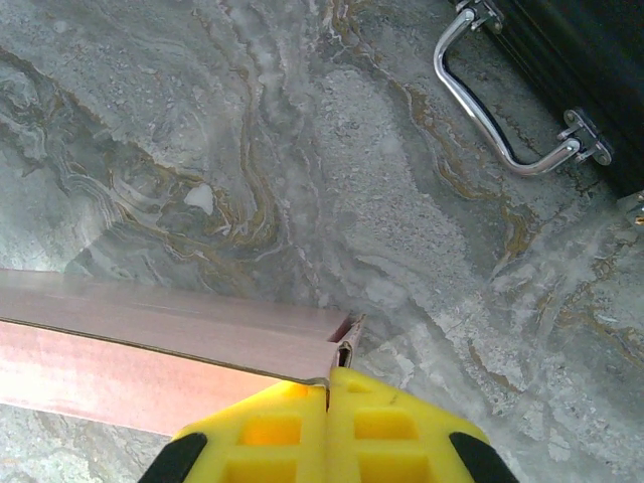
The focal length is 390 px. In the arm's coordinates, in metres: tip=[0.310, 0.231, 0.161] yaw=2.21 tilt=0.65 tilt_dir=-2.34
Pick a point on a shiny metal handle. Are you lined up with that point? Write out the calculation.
Shiny metal handle: at (569, 148)
Going straight down, the gripper lands at: (356, 349)
Offset right in the image ≈ 0.118 m
Offset up in the image ≈ 0.104 m
Image right, in the arm's axes = (cos(yaw), sin(yaw)) = (cos(2.21), sin(2.21)) = (-0.597, 0.803)
Image up, in the arm's axes = (-sin(yaw), cos(yaw)) = (-0.803, -0.597)
Move = offset right × image right + offset up × image up = 0.118 × (-0.597, 0.803) + 0.104 × (-0.803, -0.597) = (-0.154, 0.033) m
Goal = tip + move = (0.310, 0.231) + (-0.154, 0.033) = (0.156, 0.264) m
Length of the move = √((-0.154)² + 0.033²) = 0.157 m
Lined up (within 0.02 m)? 0.157 ≥ 0.02, so no
